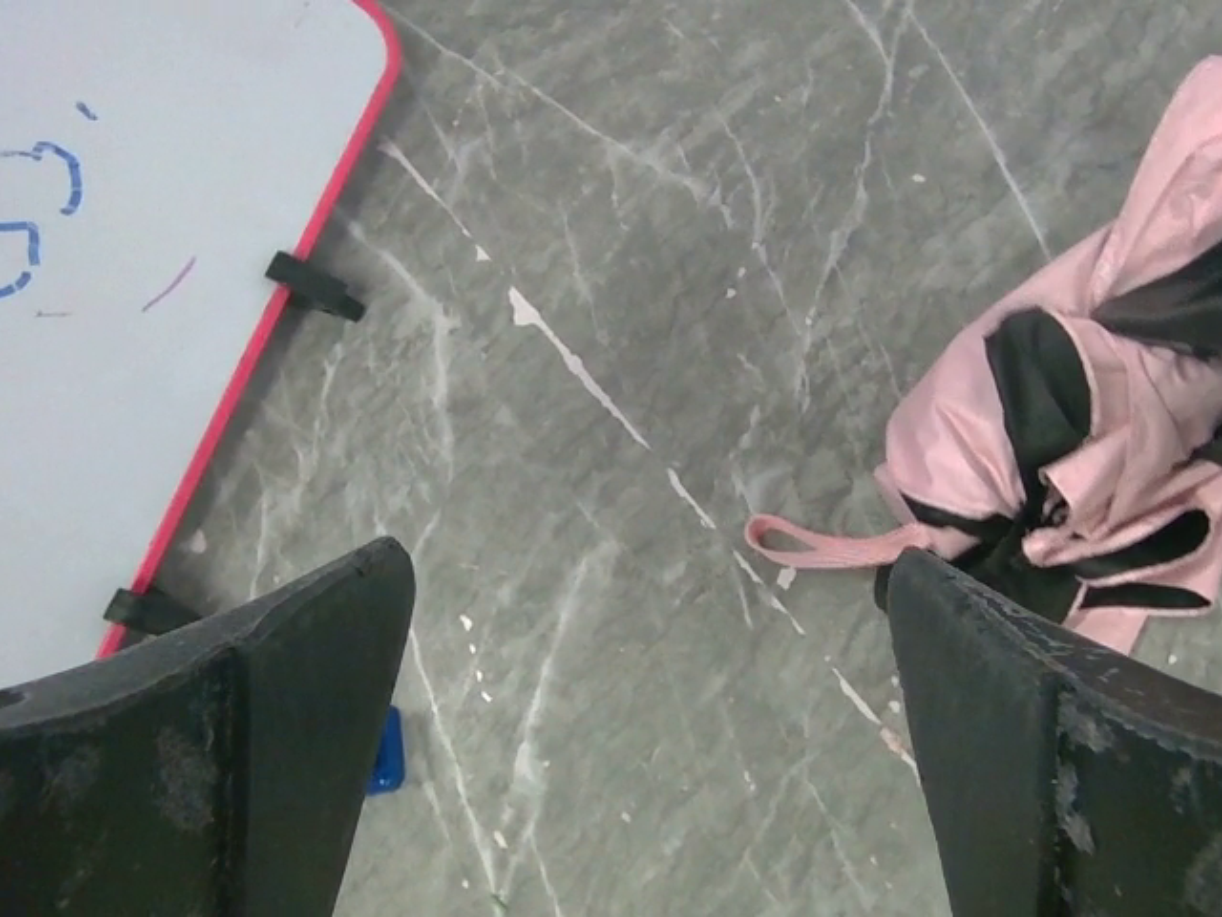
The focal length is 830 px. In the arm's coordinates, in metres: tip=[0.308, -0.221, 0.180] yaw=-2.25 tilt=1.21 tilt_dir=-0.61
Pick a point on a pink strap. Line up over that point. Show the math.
Pink strap: at (833, 553)
Where the gripper would land: (739, 650)
Error right in the picture ≈ 0.036 m
Error up in the picture ≈ 0.035 m
Picture right, in the arm's axes = (cos(yaw), sin(yaw)) = (cos(-2.25), sin(-2.25)) = (-0.628, -0.778)
Picture up, in the arm's axes = (-sin(yaw), cos(yaw)) = (0.778, -0.628)
Move = error right × picture right + error up × picture up = 0.036 × (-0.628, -0.778) + 0.035 × (0.778, -0.628) = (0.005, -0.050) m
Goal = tip + move = (0.308, -0.221) + (0.005, -0.050) = (0.313, -0.271) m
Length of the move = √(0.005² + (-0.050)²) = 0.050 m
Lined up before the move (within 0.02 m)? 0.050 ≥ 0.02, so no
